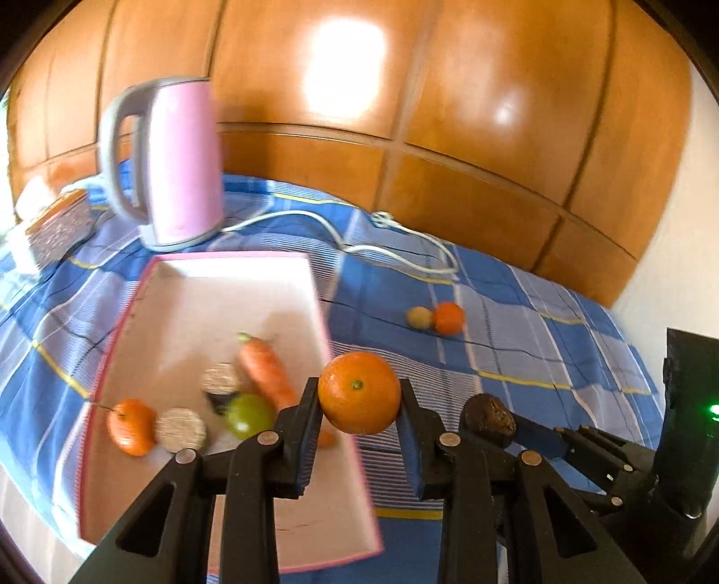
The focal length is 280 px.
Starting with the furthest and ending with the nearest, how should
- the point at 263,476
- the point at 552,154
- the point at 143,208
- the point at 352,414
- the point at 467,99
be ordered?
the point at 552,154
the point at 467,99
the point at 143,208
the point at 352,414
the point at 263,476

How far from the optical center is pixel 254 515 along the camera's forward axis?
4.6 cm

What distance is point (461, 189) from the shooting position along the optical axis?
450 mm

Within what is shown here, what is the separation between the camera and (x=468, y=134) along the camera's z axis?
0.379 m

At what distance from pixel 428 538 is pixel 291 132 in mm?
571

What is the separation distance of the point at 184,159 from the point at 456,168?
43.7cm

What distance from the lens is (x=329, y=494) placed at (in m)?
0.150

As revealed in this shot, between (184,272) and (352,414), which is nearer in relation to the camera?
(352,414)

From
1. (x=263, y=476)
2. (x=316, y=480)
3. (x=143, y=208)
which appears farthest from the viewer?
(x=143, y=208)

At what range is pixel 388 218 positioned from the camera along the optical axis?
19.10 inches

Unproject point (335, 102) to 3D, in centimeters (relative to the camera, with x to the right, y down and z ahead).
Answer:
(-3.6, -35.7, 36.8)

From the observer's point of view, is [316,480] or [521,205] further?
[521,205]

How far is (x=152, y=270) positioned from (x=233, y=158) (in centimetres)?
31.6

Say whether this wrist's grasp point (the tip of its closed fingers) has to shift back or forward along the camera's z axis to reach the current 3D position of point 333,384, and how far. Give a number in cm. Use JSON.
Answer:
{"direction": "back", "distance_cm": 3.4}

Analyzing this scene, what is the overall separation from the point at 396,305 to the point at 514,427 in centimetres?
20.2

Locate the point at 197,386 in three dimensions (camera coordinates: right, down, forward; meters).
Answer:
(-0.125, 0.058, 0.186)

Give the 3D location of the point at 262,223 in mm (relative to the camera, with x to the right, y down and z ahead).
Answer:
(-147, -139, 396)

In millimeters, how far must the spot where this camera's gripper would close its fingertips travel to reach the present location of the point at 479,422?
80

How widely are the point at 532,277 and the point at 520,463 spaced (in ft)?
1.787

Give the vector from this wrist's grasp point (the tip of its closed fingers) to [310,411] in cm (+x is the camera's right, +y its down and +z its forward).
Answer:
(-1.6, 0.0, -3.8)

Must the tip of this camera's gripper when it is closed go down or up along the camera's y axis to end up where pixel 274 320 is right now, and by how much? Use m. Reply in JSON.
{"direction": "up", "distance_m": 0.027}

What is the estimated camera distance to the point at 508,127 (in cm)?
35.6

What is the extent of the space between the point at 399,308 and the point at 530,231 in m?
0.391

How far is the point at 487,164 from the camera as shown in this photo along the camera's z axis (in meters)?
0.410

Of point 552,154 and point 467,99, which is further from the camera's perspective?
point 552,154

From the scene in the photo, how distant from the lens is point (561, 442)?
0.123 m

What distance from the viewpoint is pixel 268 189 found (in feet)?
1.478
